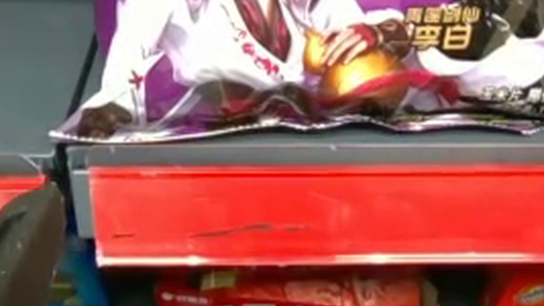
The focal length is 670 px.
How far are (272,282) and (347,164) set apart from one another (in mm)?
307

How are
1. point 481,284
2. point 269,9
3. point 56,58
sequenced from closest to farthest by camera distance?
point 269,9
point 56,58
point 481,284

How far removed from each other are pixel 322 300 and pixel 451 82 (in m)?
0.333

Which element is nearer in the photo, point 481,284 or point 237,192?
point 237,192

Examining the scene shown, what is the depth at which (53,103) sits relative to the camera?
0.272m

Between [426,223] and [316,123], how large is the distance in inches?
2.23

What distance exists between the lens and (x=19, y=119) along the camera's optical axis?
0.265 metres

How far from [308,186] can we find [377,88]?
4.4cm

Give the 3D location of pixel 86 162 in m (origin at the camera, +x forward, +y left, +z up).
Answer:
(0.245, 0.068, -0.004)

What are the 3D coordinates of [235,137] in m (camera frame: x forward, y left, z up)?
(0.249, 0.014, 0.005)

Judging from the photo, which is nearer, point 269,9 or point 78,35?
point 269,9

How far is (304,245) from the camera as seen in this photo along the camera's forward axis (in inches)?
9.88

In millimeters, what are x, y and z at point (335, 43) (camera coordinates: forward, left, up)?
(223, -20, 35)

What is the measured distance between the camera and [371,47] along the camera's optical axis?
0.224 metres

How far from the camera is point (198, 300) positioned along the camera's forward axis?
550mm

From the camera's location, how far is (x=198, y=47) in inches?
8.75

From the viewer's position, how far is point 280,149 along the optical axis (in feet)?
0.811

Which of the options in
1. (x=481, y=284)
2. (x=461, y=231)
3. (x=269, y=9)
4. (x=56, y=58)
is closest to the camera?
(x=269, y=9)

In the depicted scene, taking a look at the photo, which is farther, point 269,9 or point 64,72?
point 64,72

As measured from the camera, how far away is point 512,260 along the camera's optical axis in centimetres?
25.8

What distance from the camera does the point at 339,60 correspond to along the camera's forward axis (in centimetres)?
22.6

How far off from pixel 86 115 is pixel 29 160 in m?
0.030
